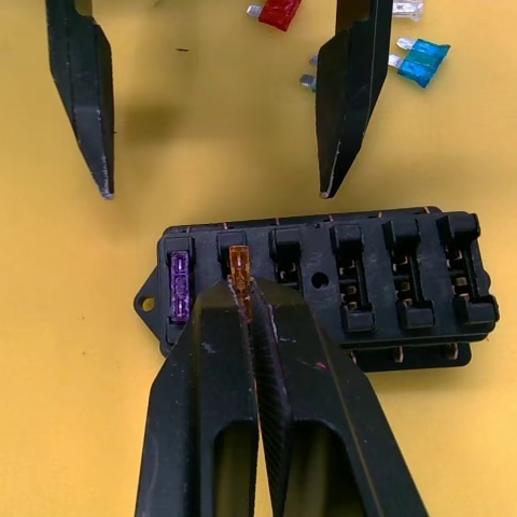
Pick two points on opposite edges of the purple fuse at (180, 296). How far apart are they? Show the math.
True span ≈ 2.1 cm
Endpoints: (180, 251), (180, 323)
Apparent span = 323 - 251 = 72 px
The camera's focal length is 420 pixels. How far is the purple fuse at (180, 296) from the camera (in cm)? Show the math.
Distance from the camera = focal length · true span / apparent span = 420 · 2.1 / 72 = 12.2 cm
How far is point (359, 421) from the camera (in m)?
0.061
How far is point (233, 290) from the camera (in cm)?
9.4
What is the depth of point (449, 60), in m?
0.163
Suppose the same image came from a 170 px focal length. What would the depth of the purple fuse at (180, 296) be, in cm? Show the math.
Distance from the camera = focal length · true span / apparent span = 170 · 2.1 / 72 = 5.0 cm
